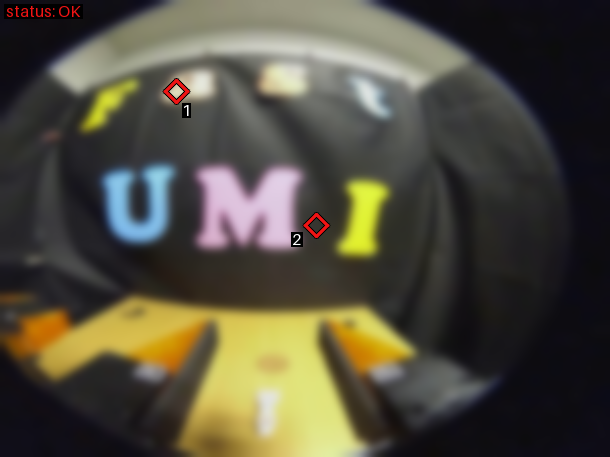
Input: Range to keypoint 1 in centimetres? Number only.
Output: 53.1
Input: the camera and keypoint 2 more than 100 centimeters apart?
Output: No
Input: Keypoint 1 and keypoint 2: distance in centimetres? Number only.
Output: 84.6
